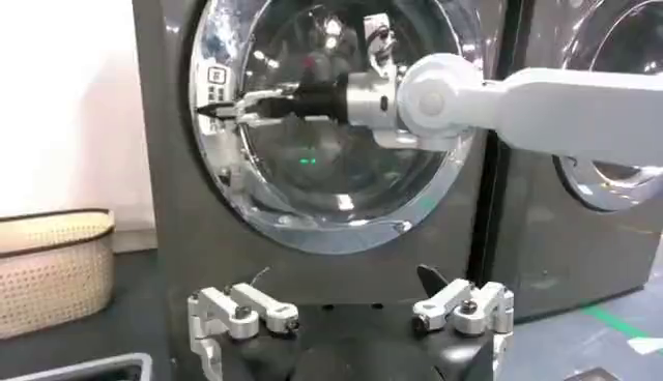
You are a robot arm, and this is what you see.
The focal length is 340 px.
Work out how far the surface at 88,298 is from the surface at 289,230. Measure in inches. 26.7 in
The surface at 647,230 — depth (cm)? 102.7 cm
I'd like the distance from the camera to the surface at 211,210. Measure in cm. 57.3 cm
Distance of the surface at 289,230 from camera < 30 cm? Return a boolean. false
